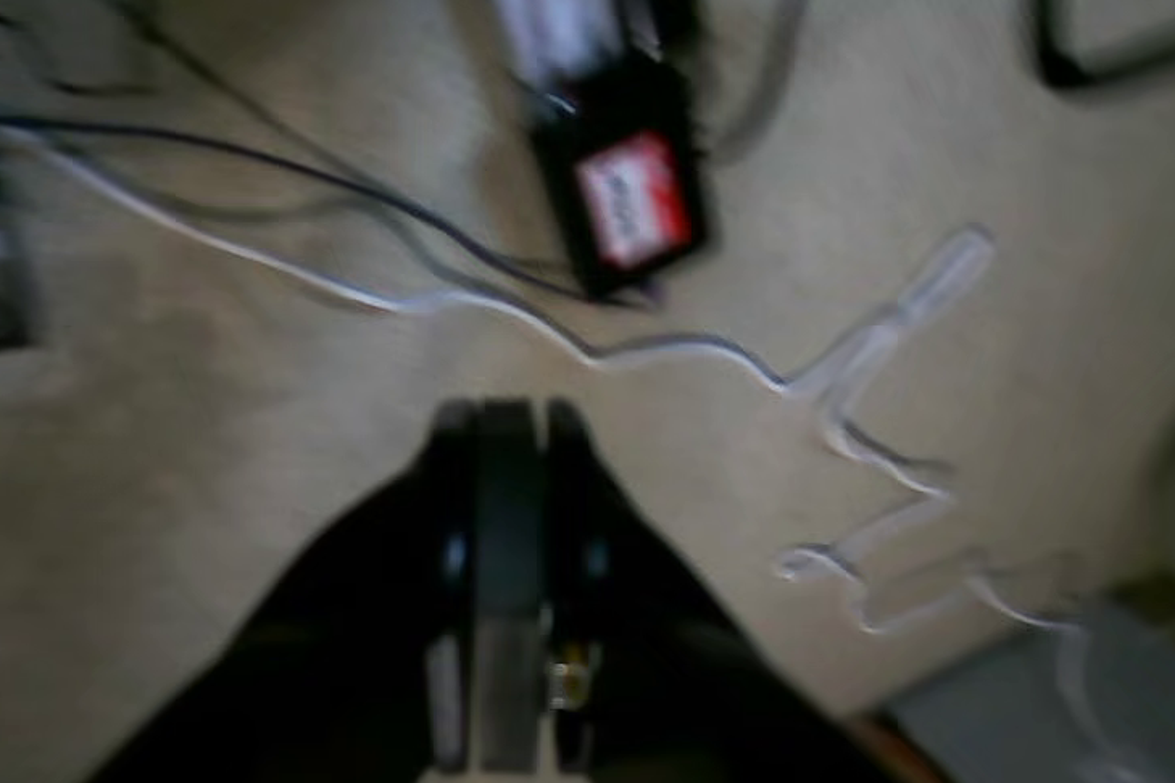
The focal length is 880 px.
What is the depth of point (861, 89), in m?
0.649
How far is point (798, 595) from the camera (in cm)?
102.6
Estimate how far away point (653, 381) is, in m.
0.753
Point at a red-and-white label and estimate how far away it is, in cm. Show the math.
Pixel: (635, 202)
Endpoints: (618, 142), (651, 258)
Size in the image = sqrt((651 - 618)^2 + (258 - 142)^2) = 121 px
Actual size: about 8.2 cm
Distance = focal length * actual size / size in the image = 880 * 8.2 / 121 = 59.6 cm
